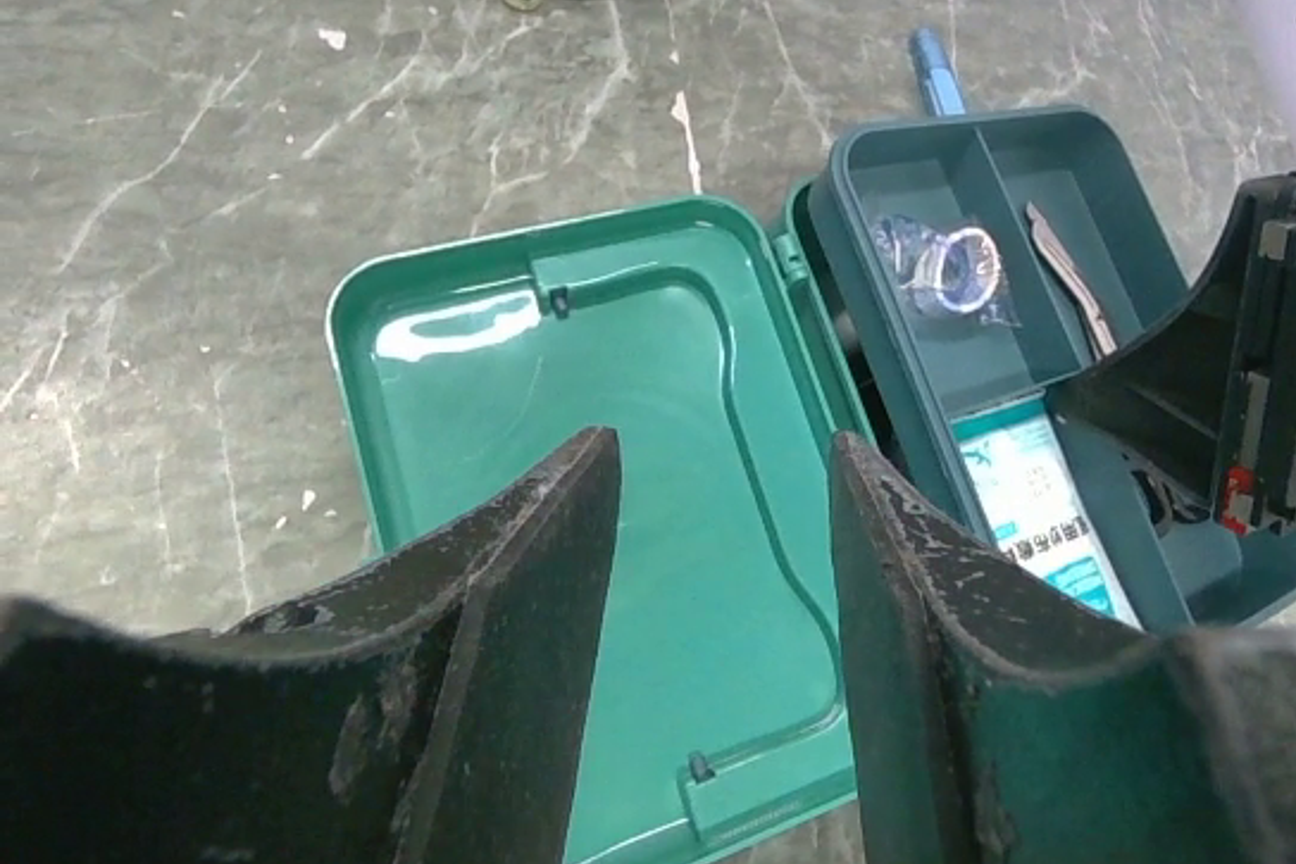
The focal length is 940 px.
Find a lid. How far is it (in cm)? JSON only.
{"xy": [644, 322], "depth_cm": 35.3}
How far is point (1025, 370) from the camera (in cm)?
36.4
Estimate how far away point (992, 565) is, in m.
0.092
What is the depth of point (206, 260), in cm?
37.5
